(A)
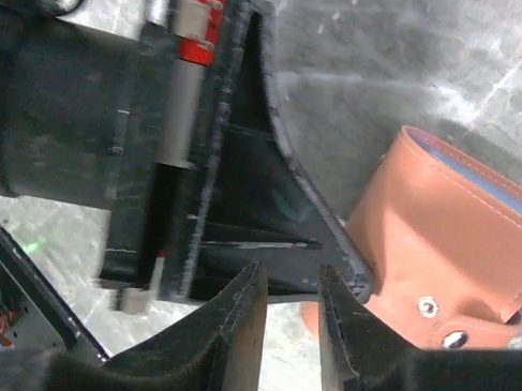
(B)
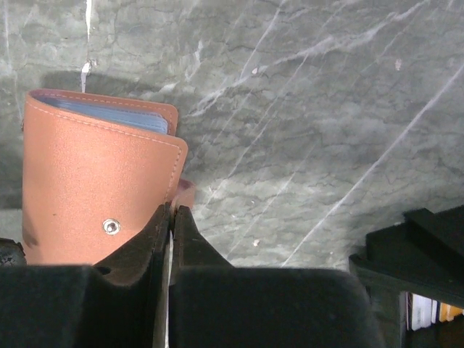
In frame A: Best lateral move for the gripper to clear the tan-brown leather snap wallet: left.
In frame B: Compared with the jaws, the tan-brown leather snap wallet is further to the left in the image.
